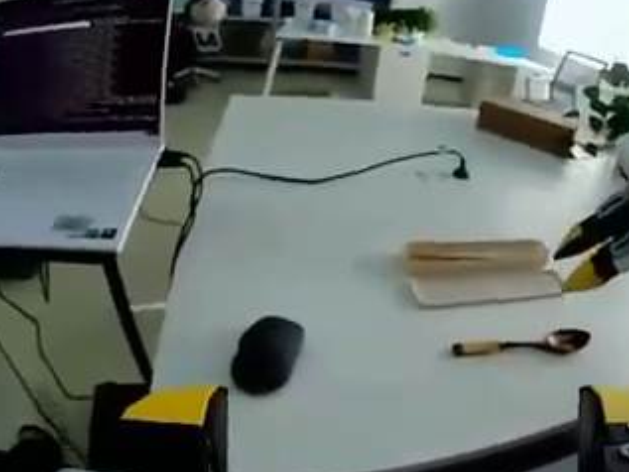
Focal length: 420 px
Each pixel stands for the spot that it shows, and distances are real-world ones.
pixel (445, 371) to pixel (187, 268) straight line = 35.7 cm.
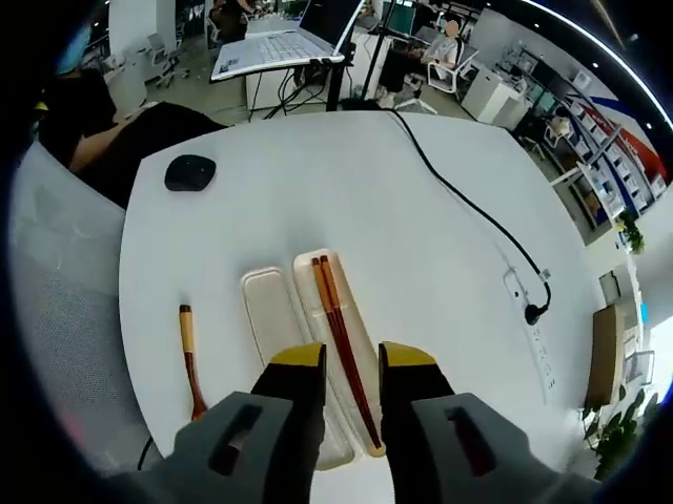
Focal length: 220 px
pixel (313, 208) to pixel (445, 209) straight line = 21.5 cm.
